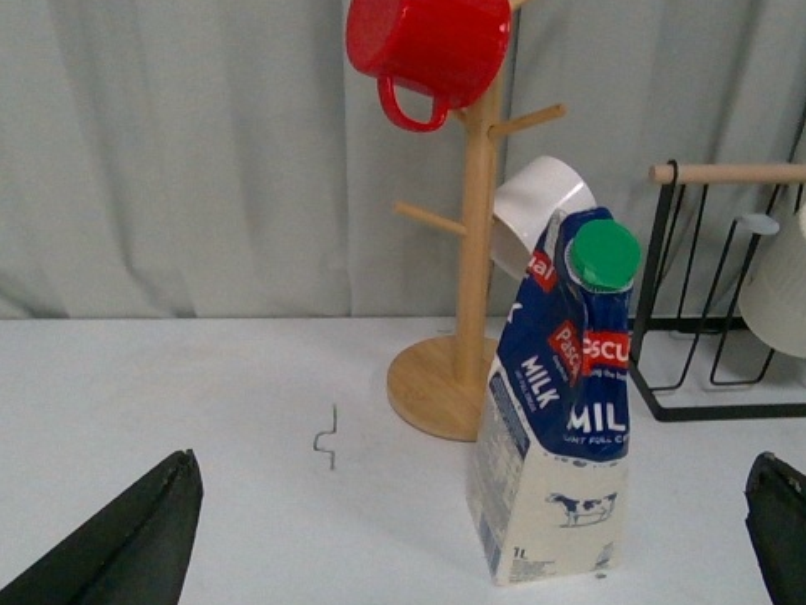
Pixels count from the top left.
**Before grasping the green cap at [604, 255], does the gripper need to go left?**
nope

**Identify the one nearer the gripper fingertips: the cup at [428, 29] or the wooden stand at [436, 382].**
the cup

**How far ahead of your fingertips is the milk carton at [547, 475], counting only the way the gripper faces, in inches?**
6.2 inches

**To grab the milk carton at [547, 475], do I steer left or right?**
right

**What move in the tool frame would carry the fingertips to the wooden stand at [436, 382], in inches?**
right: 0.8 inches / down: 9.1 inches / forward: 13.5 inches

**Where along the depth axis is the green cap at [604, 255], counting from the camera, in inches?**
11.0 inches

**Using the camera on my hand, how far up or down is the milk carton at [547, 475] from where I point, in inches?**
down: 6.0 inches

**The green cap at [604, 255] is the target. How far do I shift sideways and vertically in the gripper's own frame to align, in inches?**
right: 3.0 inches / down: 1.9 inches

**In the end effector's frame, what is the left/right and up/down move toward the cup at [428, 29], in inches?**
right: 0.2 inches / up: 1.0 inches

